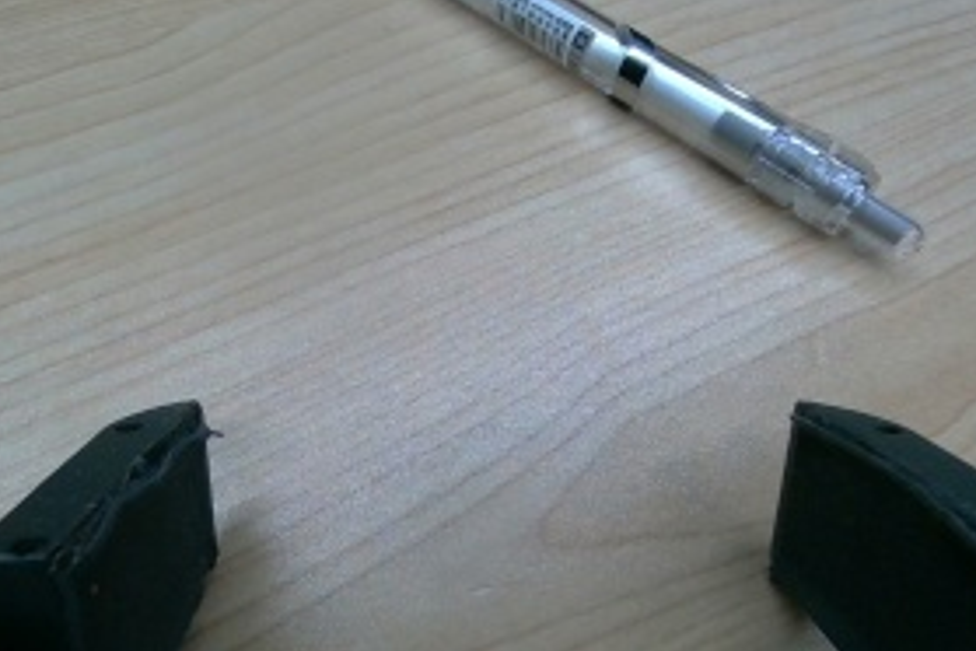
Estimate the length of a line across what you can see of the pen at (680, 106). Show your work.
Physical size ≈ 1.2 cm
Edge pixels: (665, 130), (703, 71)
Size in pixels = √((703 − 665)² + (130 − 71)²) = 70 px
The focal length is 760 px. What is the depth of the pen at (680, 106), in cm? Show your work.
Depth = focal length × physical size ÷ size in pixels = 760 × 1.2 ÷ 70 = 13.0 cm
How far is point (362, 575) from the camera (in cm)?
10.3
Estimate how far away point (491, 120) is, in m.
0.144
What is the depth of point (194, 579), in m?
0.090
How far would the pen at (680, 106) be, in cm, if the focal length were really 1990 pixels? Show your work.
Depth = focal length × physical size ÷ size in pixels = 1990 × 1.2 ÷ 70 = 34.1 cm
